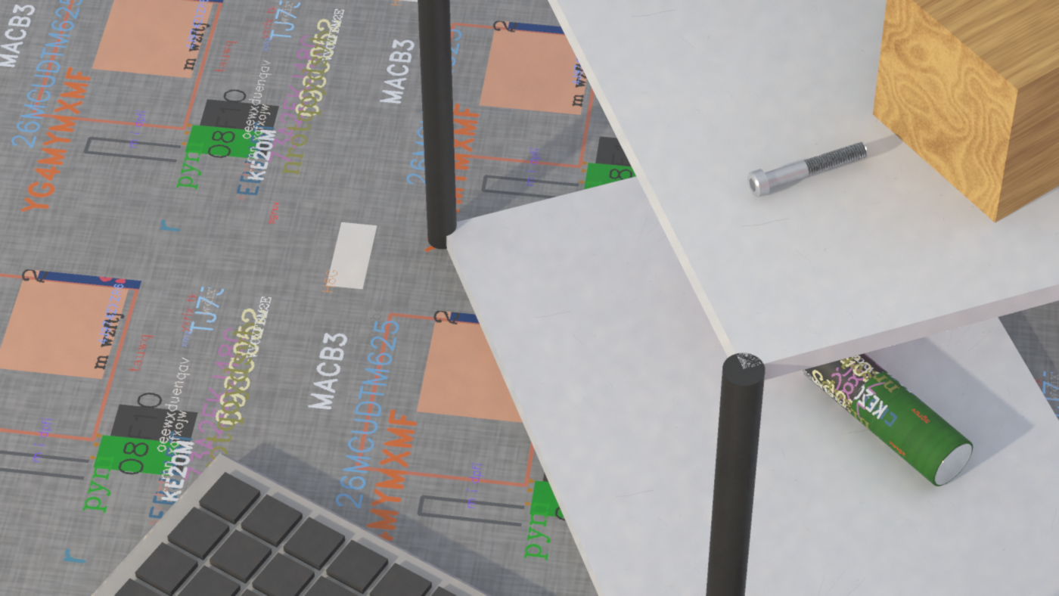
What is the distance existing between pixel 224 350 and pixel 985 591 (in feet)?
1.009

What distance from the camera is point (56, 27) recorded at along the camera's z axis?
1.278 meters

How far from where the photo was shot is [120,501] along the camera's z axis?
111.1 cm

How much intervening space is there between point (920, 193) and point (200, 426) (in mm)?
366

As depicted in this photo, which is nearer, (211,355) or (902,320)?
(902,320)

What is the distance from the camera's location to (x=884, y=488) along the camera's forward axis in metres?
1.105

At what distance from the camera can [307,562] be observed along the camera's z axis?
1.074m

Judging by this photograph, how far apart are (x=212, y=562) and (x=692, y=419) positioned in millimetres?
190

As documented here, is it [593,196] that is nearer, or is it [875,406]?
[875,406]

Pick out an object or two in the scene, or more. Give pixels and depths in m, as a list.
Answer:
- battery (895, 416): 1.103 m

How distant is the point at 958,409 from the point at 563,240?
172 mm

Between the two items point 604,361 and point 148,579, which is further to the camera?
point 604,361

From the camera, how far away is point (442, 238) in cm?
118.9

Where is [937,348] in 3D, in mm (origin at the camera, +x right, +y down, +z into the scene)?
(157, 19, 1149)

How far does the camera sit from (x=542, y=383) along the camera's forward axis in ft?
3.735

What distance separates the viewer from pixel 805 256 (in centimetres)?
85.3

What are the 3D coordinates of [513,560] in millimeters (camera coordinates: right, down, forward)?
(-6, 96, 1093)

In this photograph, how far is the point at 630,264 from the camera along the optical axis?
3.865 ft
